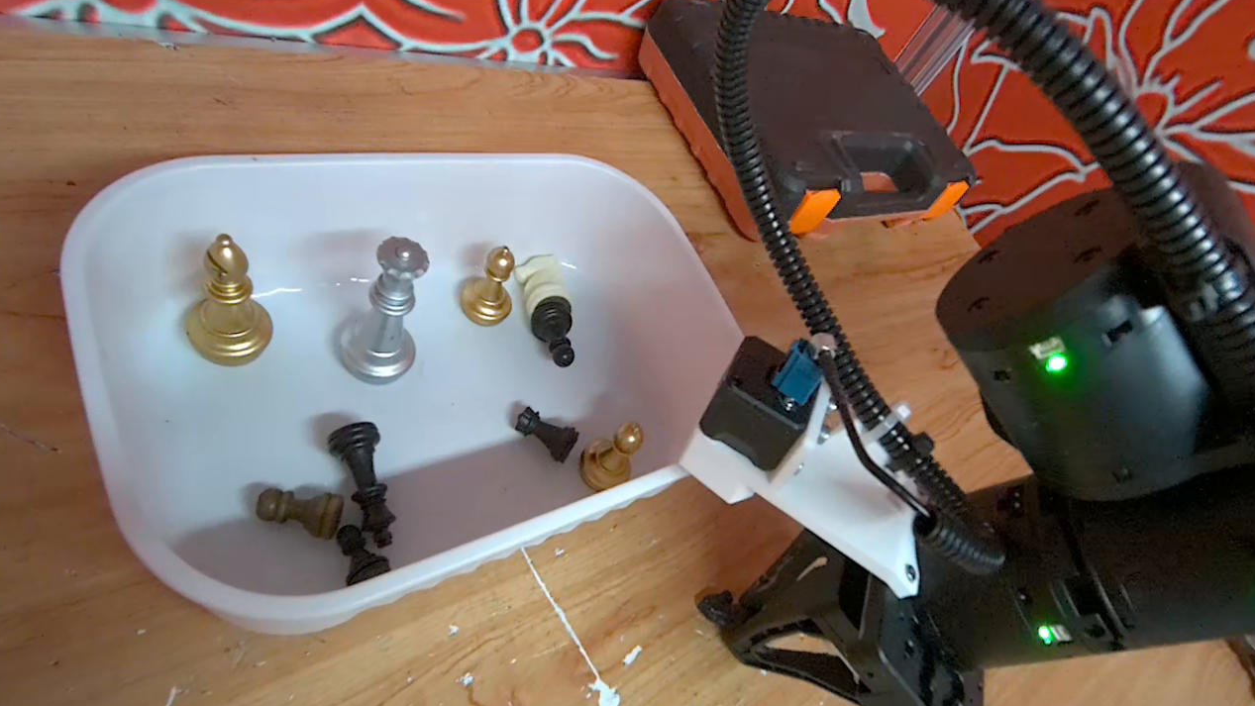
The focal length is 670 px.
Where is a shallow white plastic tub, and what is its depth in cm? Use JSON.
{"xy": [201, 433], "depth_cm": 25.2}
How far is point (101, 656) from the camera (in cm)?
21.0
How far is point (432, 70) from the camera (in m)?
0.41
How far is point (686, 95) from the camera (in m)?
0.49
